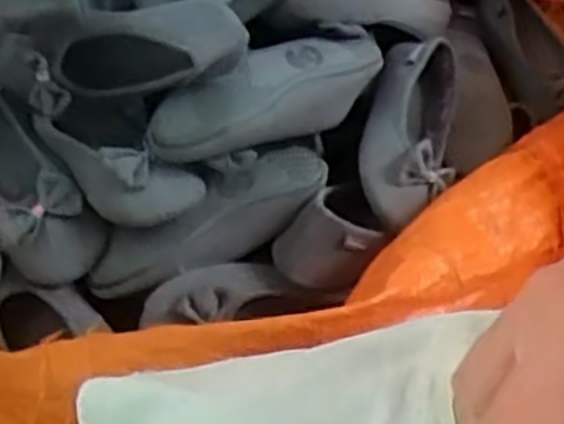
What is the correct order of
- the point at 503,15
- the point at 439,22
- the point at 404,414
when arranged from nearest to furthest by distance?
the point at 404,414
the point at 439,22
the point at 503,15

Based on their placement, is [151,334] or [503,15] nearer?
[151,334]

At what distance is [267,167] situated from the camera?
81.3cm

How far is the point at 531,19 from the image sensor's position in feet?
3.241

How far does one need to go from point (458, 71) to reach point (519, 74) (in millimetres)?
159

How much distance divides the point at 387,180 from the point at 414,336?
0.413 metres

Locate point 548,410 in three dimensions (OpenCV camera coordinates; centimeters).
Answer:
(7.7, 5.7, 23.9)

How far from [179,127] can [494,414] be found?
0.537 metres

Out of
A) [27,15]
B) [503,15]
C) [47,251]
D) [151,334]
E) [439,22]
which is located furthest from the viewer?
[503,15]

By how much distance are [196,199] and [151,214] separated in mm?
44

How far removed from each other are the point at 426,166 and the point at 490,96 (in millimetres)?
193

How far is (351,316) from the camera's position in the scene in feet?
2.009

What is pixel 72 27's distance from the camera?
714 mm

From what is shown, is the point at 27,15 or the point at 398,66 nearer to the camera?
the point at 27,15

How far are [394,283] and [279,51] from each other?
0.282m

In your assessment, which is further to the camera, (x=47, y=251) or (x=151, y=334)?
(x=47, y=251)

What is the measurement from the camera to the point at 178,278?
76.3 centimetres

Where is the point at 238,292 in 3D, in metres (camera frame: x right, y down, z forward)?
(-0.040, 0.074, 0.776)

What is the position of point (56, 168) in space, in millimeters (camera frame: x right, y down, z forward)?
(-206, -40, 782)

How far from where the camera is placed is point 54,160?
78.5 cm

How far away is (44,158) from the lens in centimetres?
79.0

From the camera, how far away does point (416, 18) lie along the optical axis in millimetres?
869

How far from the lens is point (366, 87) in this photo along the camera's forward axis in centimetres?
83.5
